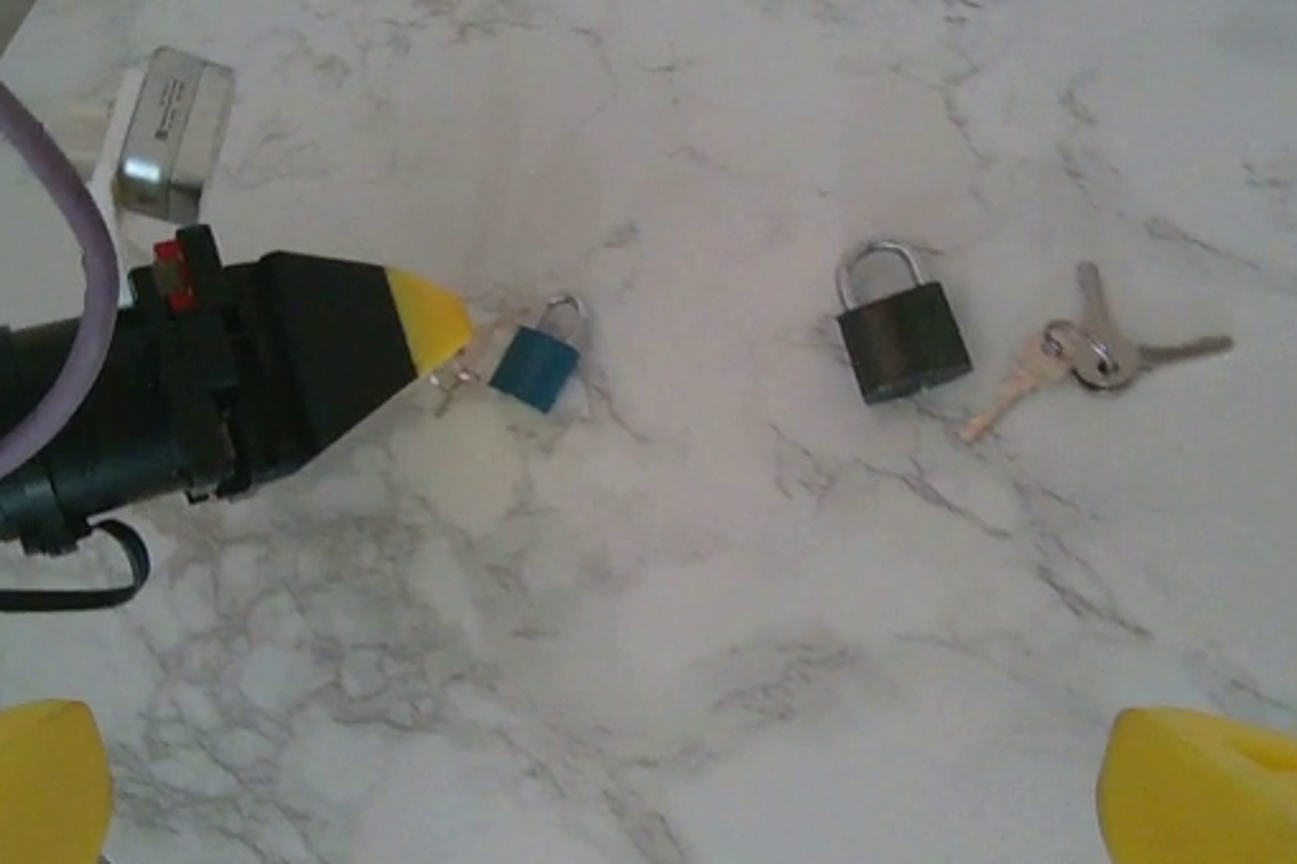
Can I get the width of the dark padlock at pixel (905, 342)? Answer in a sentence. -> The span of the dark padlock at pixel (905, 342) from edge to edge is 0.031m.
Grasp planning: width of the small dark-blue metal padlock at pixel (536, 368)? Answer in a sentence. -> The real-world width of the small dark-blue metal padlock at pixel (536, 368) is close to 0.024m.
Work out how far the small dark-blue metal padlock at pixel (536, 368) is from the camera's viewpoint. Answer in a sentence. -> From the lens, the small dark-blue metal padlock at pixel (536, 368) is about 0.338m away.
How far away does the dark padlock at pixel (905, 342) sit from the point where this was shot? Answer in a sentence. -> The dark padlock at pixel (905, 342) has a depth from the camera of 0.287m.
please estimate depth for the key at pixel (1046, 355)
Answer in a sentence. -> Measured from the camera, the key at pixel (1046, 355) is 0.281m away.
